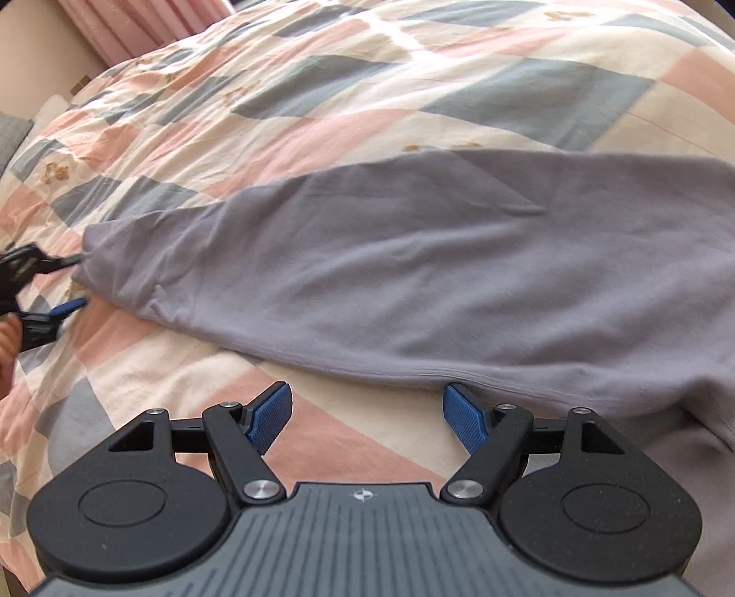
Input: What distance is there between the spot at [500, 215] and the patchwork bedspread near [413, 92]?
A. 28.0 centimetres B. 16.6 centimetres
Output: B
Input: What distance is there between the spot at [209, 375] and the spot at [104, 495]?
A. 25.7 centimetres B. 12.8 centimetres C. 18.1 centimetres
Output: C
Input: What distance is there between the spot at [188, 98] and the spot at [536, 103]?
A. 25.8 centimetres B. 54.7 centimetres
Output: B
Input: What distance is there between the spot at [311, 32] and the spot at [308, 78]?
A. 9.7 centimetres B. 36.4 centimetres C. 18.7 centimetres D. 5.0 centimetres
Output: C
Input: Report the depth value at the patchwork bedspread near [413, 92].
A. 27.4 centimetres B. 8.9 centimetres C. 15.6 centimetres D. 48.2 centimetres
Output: A
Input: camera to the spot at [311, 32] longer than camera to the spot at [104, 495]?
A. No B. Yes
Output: B
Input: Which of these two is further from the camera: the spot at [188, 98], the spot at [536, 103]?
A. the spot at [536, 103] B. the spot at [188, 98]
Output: B
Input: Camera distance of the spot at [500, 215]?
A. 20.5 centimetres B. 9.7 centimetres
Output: A
